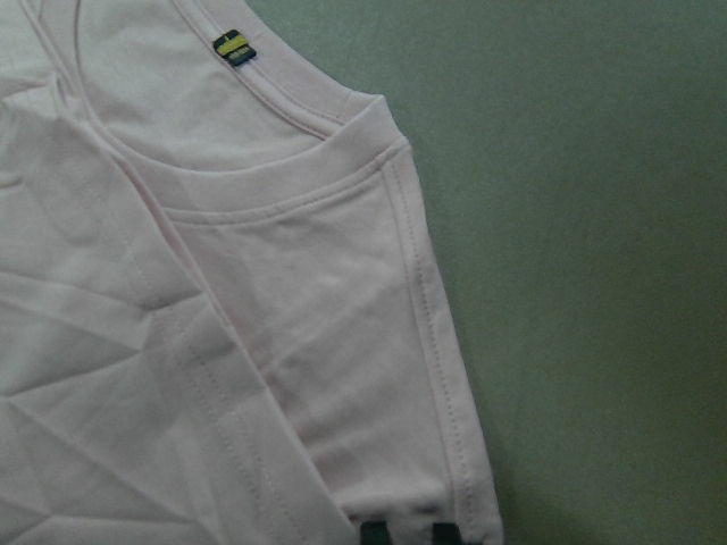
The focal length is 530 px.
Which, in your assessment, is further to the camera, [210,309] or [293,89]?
[293,89]

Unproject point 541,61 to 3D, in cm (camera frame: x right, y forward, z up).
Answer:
(6.8, 20.1, 8.0)

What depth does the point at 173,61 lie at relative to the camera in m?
0.213

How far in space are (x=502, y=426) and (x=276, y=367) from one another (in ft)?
0.243

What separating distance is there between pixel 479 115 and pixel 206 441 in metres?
0.148

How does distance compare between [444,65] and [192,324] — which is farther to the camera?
[444,65]

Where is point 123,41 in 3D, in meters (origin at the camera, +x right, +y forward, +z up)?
(-0.100, 0.217, 0.095)

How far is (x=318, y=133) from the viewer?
19.7cm

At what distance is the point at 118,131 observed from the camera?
20.5 centimetres

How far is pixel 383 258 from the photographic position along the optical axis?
7.08 inches

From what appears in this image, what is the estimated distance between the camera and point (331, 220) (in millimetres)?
186

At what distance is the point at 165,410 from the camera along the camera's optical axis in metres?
0.168

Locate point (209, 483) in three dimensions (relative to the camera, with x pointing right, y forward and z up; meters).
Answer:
(-0.047, 0.161, -0.065)

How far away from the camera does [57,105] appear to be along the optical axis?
8.06 inches

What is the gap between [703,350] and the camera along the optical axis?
0.541 ft

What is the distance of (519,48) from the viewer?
0.204 meters

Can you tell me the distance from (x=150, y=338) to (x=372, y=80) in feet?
0.412

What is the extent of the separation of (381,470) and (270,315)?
0.202 feet

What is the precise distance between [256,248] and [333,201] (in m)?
0.032

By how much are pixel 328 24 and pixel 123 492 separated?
0.611ft

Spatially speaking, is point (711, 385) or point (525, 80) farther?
point (525, 80)
